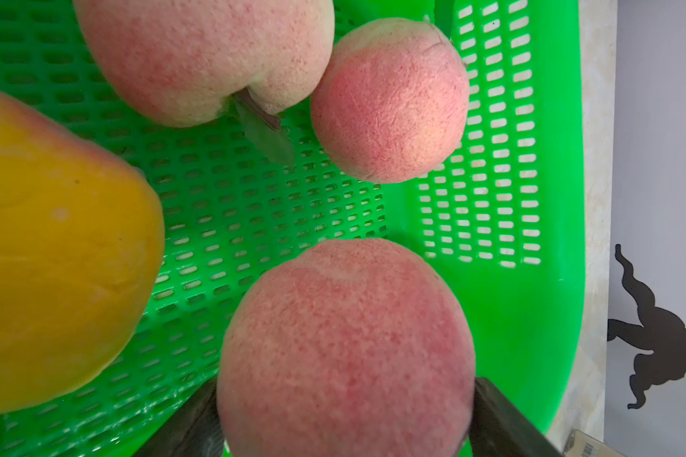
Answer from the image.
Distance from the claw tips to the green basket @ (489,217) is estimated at 133 millimeters.
